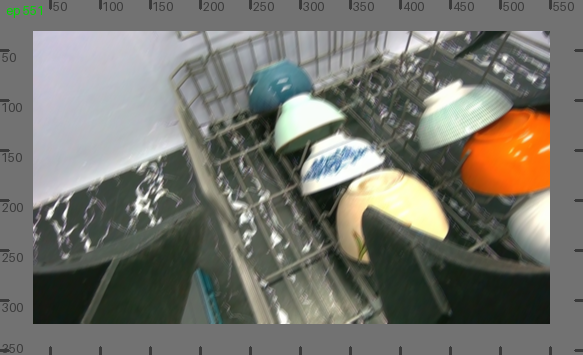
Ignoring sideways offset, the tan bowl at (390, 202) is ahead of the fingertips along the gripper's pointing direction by 61 mm.
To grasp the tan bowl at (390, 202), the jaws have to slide right.
